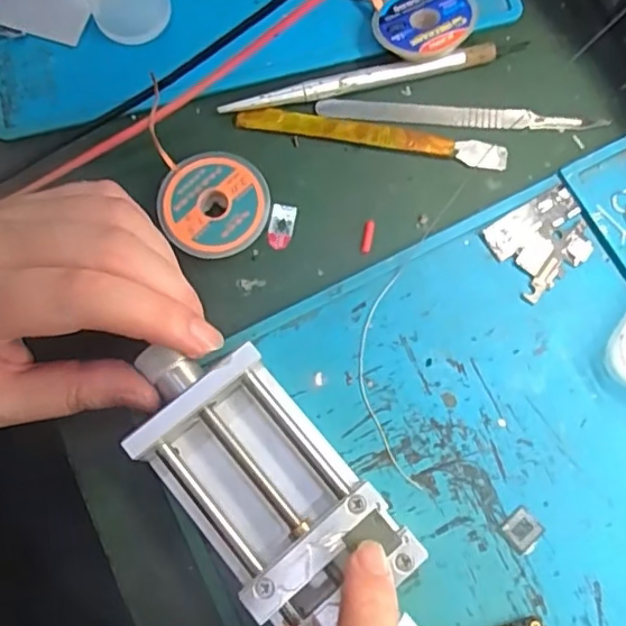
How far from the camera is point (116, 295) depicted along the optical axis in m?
0.20

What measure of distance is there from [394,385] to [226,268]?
0.09 m

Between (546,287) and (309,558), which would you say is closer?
(309,558)

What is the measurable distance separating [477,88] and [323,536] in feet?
0.68

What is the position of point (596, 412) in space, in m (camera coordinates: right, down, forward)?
(0.113, 0.040, 0.255)

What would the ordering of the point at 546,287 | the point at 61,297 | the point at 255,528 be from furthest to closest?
1. the point at 546,287
2. the point at 255,528
3. the point at 61,297

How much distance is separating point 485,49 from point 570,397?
0.16 metres

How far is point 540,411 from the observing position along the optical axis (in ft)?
0.84

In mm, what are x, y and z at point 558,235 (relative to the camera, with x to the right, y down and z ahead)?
(105, -33, 272)

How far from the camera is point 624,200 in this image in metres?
0.28

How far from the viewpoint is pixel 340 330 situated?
26.3 centimetres

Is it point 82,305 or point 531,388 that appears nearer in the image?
point 82,305

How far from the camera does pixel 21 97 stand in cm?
28.6

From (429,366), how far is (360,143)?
0.341ft

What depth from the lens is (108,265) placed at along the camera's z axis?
208mm

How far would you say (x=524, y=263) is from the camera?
10.59 inches

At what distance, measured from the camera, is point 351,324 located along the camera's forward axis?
0.864 ft

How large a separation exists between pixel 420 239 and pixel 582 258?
0.227 ft

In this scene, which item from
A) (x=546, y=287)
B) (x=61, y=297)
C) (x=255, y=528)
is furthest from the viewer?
(x=546, y=287)

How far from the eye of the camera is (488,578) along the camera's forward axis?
24.1 centimetres

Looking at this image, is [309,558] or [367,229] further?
[367,229]

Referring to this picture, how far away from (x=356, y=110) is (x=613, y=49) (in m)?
0.12

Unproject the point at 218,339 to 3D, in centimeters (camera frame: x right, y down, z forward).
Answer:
(-3.3, 0.9, 21.9)
